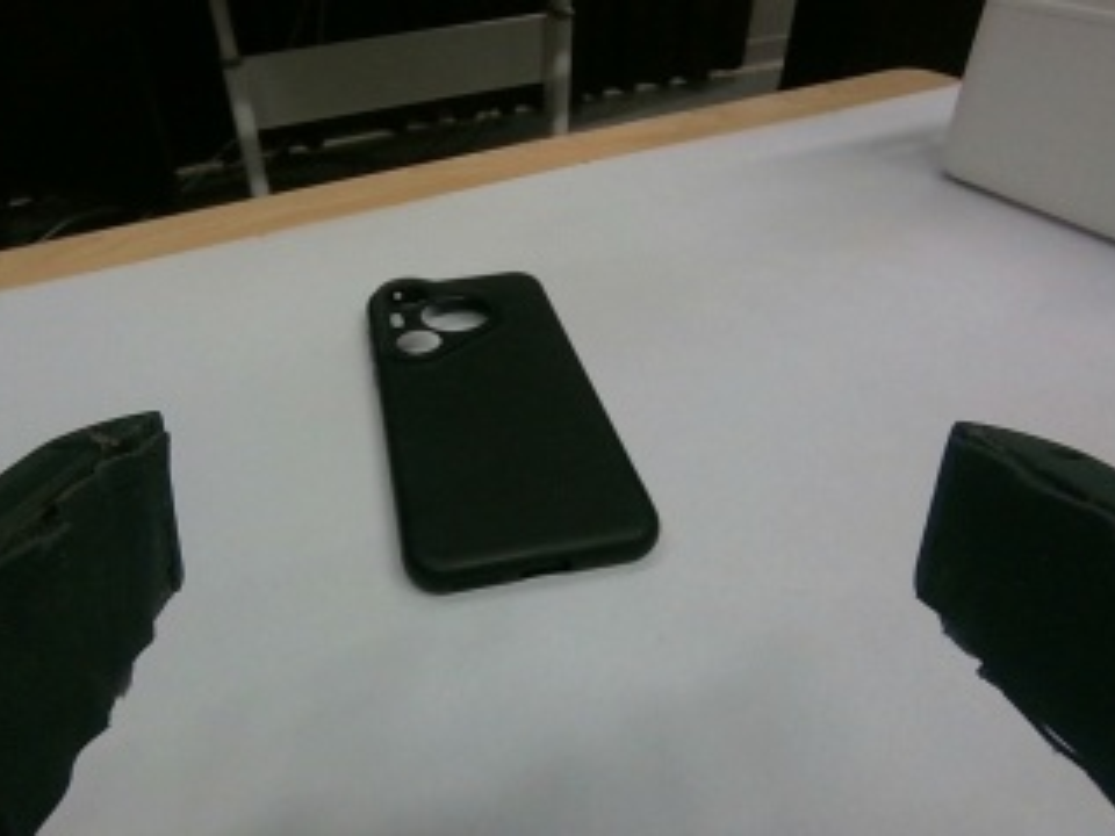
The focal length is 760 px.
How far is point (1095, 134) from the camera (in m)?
0.35
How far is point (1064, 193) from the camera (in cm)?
37.3
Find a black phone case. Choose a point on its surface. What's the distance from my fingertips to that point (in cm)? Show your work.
Where the fingertips would meet: at (541, 469), depth ≈ 11.4 cm
Black phone case: at (496, 433), depth ≈ 25.6 cm
Ahead = object depth − fingertip depth = 25.6 − 11.4 = 14.2 cm
Right of the fingertips ≈ -0.3 cm
Down from the fingertips ≈ -0.3 cm
Straight-line distance = √(ahead² + right² + down²) = √(14.2² + (-0.3)² + (-0.3)²) = 14.2 cm
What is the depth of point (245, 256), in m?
0.38
